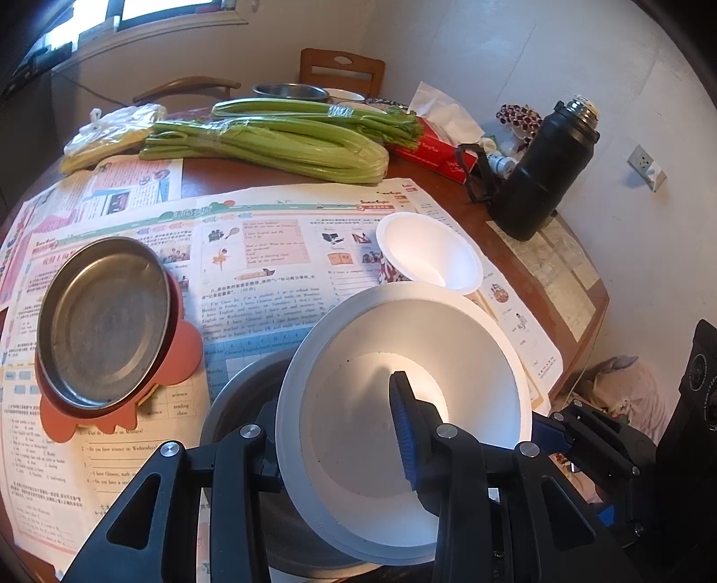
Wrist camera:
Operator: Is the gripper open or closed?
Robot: The gripper looks partly open, with the rim of a white bowl between its jaws.
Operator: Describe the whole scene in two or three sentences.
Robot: A wooden table covered with printed paper sheets holds several bowls, a round metal dish on a reddish mat, bunches of green celery and a tall black flask. Black gripper parts reach in from the bottom, with a white bowl at the jaws. Behind the table are wooden chairs, pale walls and a window.
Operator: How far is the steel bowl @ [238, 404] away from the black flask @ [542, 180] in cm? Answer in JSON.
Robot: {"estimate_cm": 48.3}
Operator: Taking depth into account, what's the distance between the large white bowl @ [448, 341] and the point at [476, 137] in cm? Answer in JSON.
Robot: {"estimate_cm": 50.7}
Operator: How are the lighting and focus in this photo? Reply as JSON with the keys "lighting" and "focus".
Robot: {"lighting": "indoor light with a bright window at the top left", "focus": "mostly clear, with fine print a little soft"}
